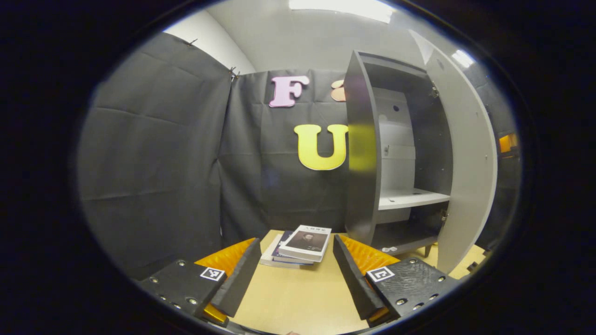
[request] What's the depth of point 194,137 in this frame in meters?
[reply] 0.73 metres
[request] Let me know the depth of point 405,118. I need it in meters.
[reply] 0.64 metres
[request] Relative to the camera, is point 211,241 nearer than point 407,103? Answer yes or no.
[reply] No
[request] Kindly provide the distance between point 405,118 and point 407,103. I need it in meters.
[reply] 0.13 metres
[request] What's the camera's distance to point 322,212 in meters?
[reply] 0.94 metres
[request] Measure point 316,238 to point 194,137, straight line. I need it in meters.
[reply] 0.91 metres
